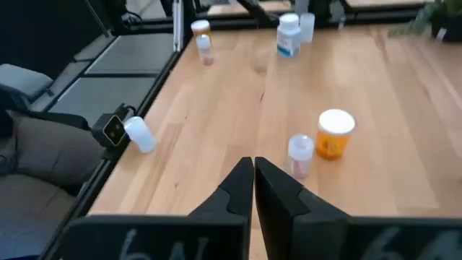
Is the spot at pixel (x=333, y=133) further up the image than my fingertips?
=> Yes.
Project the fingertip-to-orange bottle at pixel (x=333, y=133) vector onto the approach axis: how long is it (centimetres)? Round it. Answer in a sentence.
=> The approach-axis offset between the TCP and the orange bottle at pixel (x=333, y=133) is 19 cm.
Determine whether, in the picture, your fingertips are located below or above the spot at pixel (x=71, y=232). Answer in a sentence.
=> The fingertips appear above the spot at pixel (x=71, y=232) in the picture.
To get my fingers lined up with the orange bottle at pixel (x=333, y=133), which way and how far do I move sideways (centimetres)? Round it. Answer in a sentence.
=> Laterally, the orange bottle at pixel (x=333, y=133) lies away from the gripper tips by 12 cm right.
